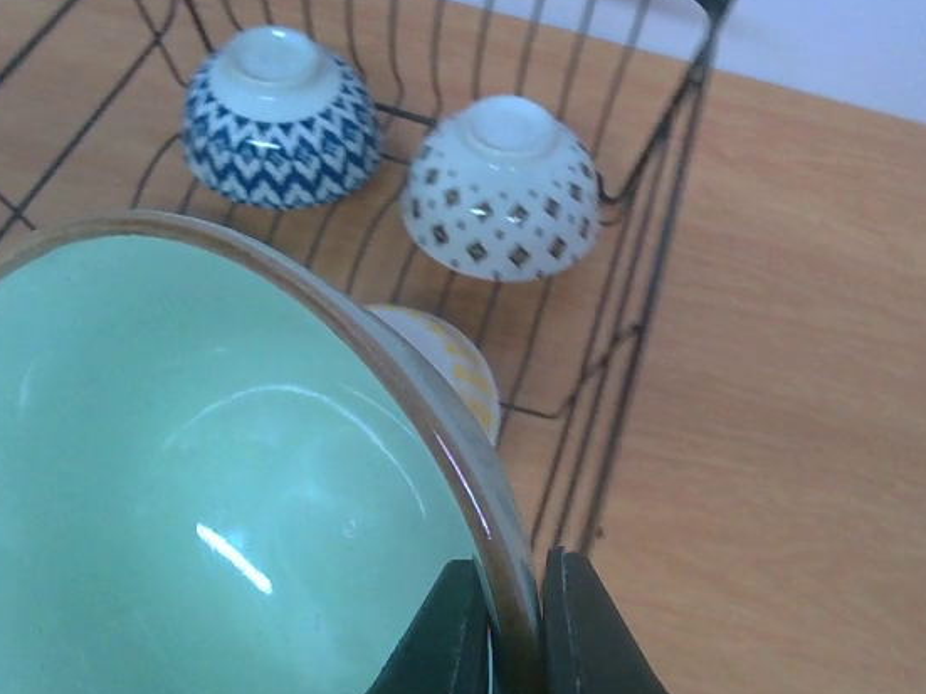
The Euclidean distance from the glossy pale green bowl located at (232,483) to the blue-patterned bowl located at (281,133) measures 261 mm.
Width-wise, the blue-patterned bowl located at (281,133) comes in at 102 mm.
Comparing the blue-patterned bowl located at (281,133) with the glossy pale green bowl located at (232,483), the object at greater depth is the blue-patterned bowl.
